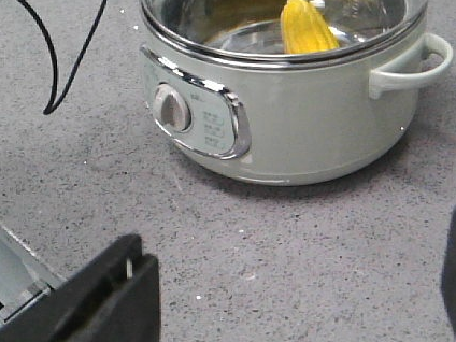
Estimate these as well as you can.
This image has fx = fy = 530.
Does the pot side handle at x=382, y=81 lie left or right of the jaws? right
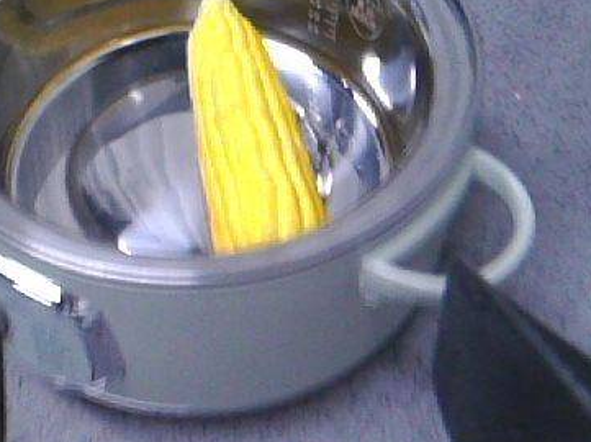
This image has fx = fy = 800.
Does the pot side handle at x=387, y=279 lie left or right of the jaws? right
